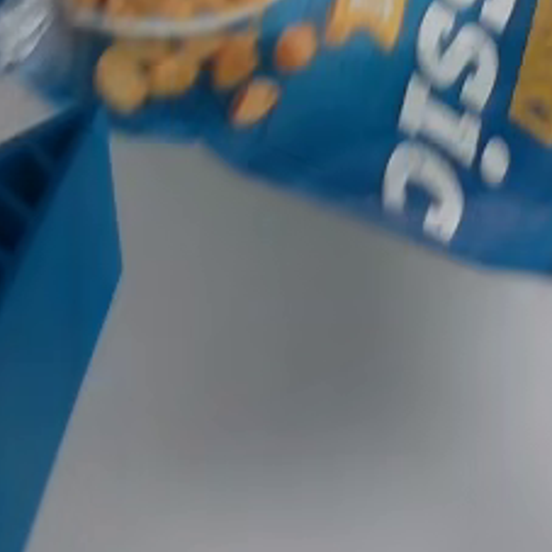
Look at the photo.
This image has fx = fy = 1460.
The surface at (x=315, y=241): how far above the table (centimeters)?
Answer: 0.0
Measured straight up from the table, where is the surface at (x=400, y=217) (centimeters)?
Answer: 2.1
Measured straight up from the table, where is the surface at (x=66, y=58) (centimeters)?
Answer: 1.6
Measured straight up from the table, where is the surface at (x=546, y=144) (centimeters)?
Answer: 2.6
